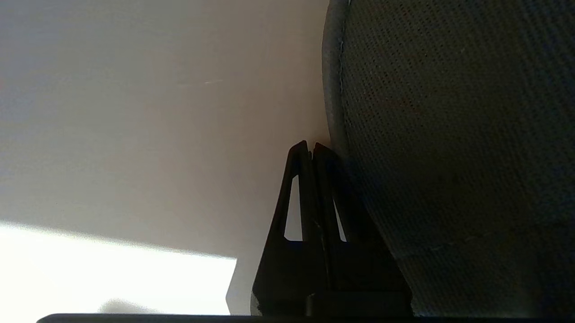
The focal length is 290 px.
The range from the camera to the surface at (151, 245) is 0.123 m.
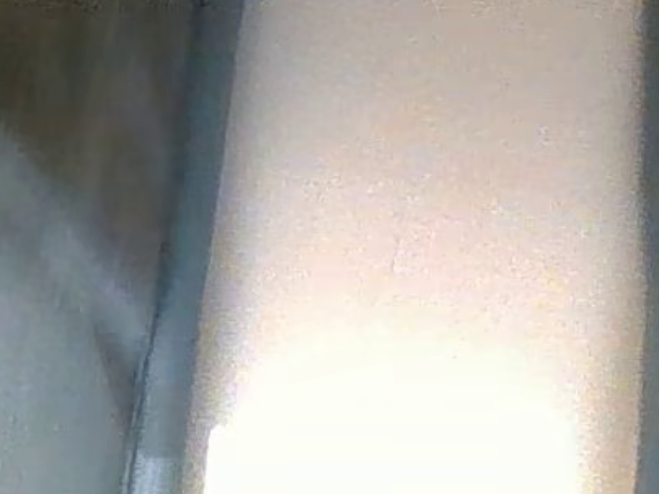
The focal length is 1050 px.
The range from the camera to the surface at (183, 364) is 0.158 m.
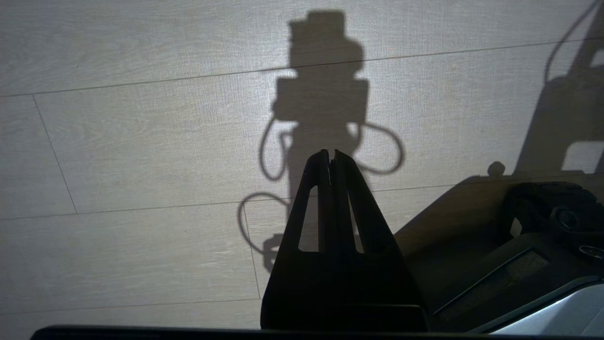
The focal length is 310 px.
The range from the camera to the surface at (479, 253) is 0.453 m.
